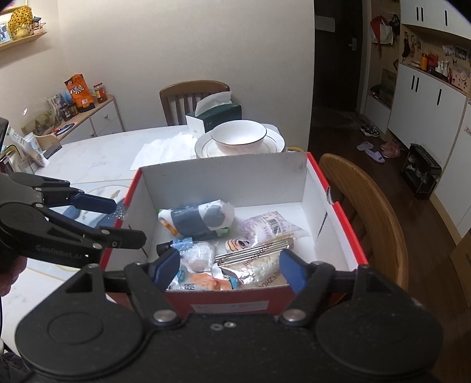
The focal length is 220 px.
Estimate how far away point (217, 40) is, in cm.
100.3
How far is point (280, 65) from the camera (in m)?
1.08
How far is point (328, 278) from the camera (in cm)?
7.9
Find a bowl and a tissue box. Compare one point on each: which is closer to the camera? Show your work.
Bowl: pixel (238, 136), depth ≈ 47.9 cm
Tissue box: pixel (213, 117), depth ≈ 57.2 cm
Depths: 47.9 < 57.2
Closer to the camera: bowl
